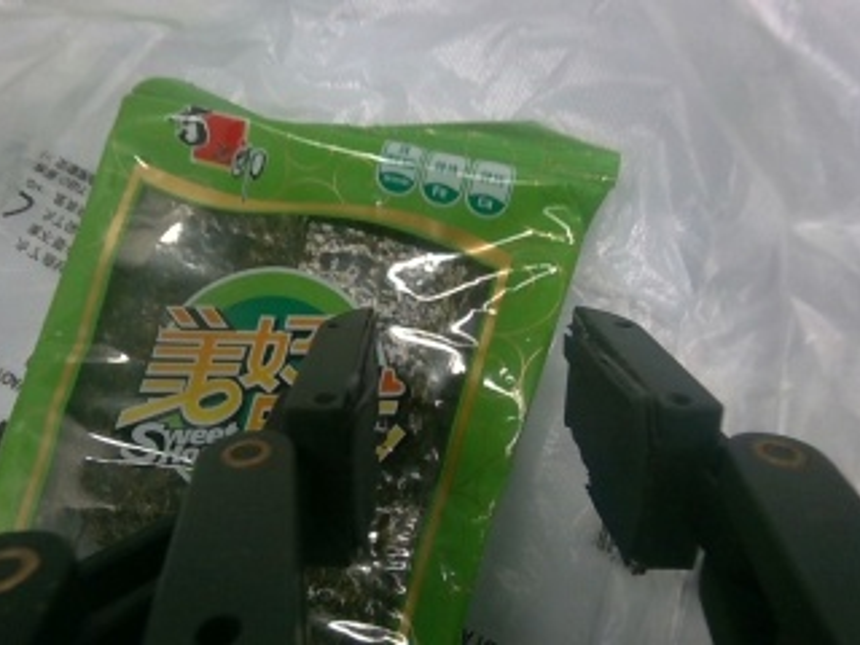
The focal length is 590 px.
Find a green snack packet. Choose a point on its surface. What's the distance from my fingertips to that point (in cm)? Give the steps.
Where the fingertips would meet: pixel (470, 356), depth ≈ 11.2 cm
Green snack packet: pixel (264, 224), depth ≈ 12.8 cm
Ahead = object depth - fingertip depth = 12.8 - 11.2 = 1.6 cm
Right of the fingertips ≈ -4.4 cm
Down from the fingertips ≈ -2.8 cm
Distance = sqrt(ahead^2 + right^2 + down^2) = sqrt(1.6^2 + (-4.4)^2 + (-2.8)^2) = 5.5 cm
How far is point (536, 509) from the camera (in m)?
0.128
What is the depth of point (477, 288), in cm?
12.4
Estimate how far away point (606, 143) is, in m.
0.149
